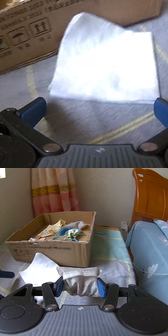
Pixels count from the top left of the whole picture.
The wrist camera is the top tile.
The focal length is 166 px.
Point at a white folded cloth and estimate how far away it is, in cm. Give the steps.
Location: (106, 64)
Edge pixels: (57, 54), (156, 63)
Size in pixels = √((156 − 57)² + (63 − 54)²) = 99 px
Real size ≈ 10.6 cm
Depth = focal length × real size ÷ size in pixels = 166 × 10.6 ÷ 99 = 17.8 cm
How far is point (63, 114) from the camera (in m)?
0.14
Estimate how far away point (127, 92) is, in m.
0.15
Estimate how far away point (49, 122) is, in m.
0.14
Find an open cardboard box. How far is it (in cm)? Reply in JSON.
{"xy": [102, 8], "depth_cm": 17.2}
